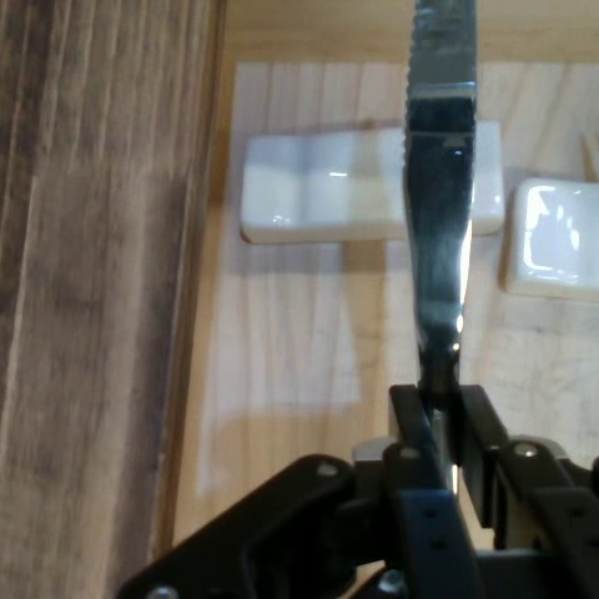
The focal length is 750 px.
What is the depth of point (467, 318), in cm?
30.4
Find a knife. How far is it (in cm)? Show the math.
Pixel: (442, 80)
Opposite edges: (406, 207), (470, 209)
Apparent span = √((470 − 406)² + (209 − 207)²) = 64 px
True span ≈ 1.4 cm
Depth = focal length × true span / apparent span = 750 × 1.4 / 64 = 16.4 cm
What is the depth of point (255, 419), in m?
0.315
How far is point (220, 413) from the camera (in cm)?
31.8
